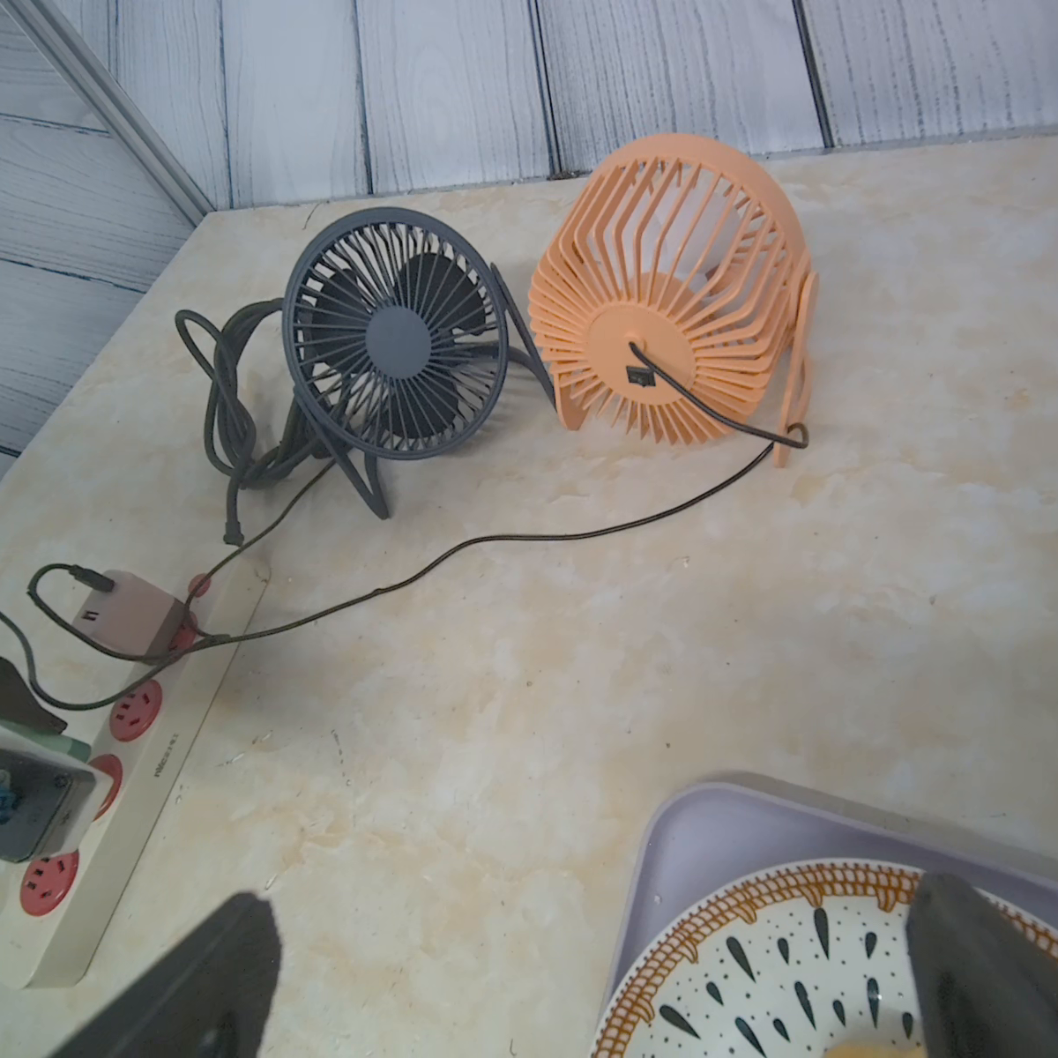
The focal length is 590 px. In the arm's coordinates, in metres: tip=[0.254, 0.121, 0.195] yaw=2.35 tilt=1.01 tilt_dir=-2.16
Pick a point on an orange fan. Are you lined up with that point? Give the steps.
Orange fan: at (668, 292)
Going straight down, the gripper lands at: (692, 922)
Offset right in the picture ≈ 0.021 m (measured in the arm's xy plane; from this camera angle, the point appears left of the landing spot)
Offset up in the picture ≈ 0.249 m
Picture right, in the arm's axes = (cos(yaw), sin(yaw)) = (cos(2.35), sin(2.35)) = (-0.703, 0.711)
Picture up, in the arm's axes = (-sin(yaw), cos(yaw)) = (-0.711, -0.703)
Move = offset right × picture right + offset up × picture up = 0.021 × (-0.703, 0.711) + 0.249 × (-0.711, -0.703) = (-0.192, -0.160) m
Goal = tip + move = (0.254, 0.121) + (-0.192, -0.160) = (0.062, -0.039) m
Length of the move = √((-0.192)² + (-0.160)²) = 0.250 m
Lined up (within 0.02 m)? 0.250 ≥ 0.02, so no
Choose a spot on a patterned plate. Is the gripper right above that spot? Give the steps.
Patterned plate: at (769, 972)
Going straight down, the gripper lands at: (692, 922)
Offset right in the picture ≈ 0.025 m
Offset up in the picture ≈ -0.015 m
Picture right, in the arm's axes = (cos(yaw), sin(yaw)) = (cos(2.35), sin(2.35)) = (-0.703, 0.711)
Picture up, in the arm's axes = (-sin(yaw), cos(yaw)) = (-0.711, -0.703)
Move = offset right × picture right + offset up × picture up = 0.025 × (-0.703, 0.711) + (-0.015) × (-0.711, -0.703) = (-0.007, 0.028) m
Goal = tip + move = (0.254, 0.121) + (-0.007, 0.028) = (0.247, 0.149) m
Length of the move = √((-0.007)² + 0.028²) = 0.029 m
Lined up (within 0.02 m)? 0.029 ≥ 0.02, so no
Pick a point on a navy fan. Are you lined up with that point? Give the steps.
Navy fan: at (393, 333)
Going straight down, the gripper lands at: (692, 922)
Offset right in the picture ≈ -0.139 m
Offset up in the picture ≈ 0.279 m
Picture right, in the arm's axes = (cos(yaw), sin(yaw)) = (cos(2.35), sin(2.35)) = (-0.703, 0.711)
Picture up, in the arm's axes = (-sin(yaw), cos(yaw)) = (-0.711, -0.703)
Move = offset right × picture right + offset up × picture up = -0.139 × (-0.703, 0.711) + 0.279 × (-0.711, -0.703) = (-0.101, -0.295) m
Goal = tip + move = (0.254, 0.121) + (-0.101, -0.295) = (0.153, -0.174) m
Length of the move = √((-0.101)² + (-0.295)²) = 0.312 m
Lined up (within 0.02 m)? 0.312 ≥ 0.02, so no
